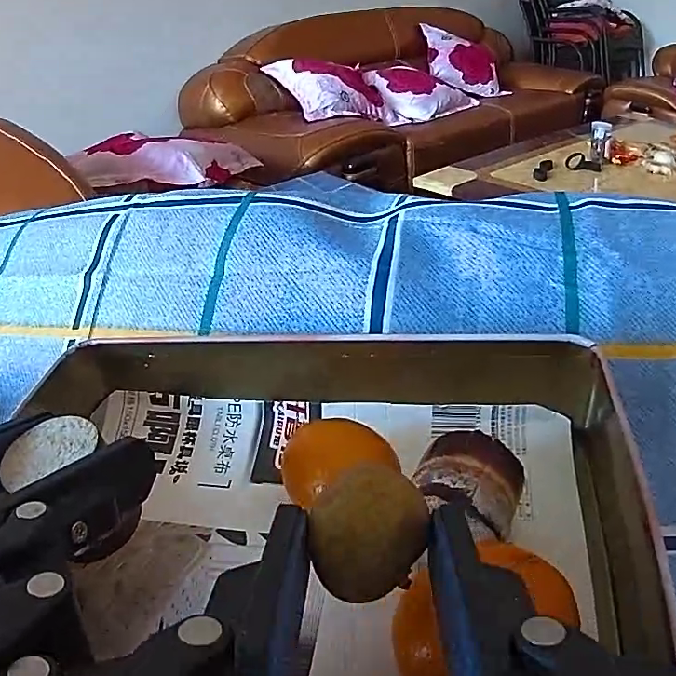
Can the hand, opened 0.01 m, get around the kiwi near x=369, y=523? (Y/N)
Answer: N.
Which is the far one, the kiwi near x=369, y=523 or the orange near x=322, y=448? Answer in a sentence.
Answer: Checking the kiwi near x=369, y=523 against the orange near x=322, y=448, the farther from the camera turns out to be the orange.
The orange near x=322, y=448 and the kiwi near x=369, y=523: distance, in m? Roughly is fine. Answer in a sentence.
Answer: distance from the orange near x=322, y=448 to the kiwi near x=369, y=523 is roughly 0.06 m
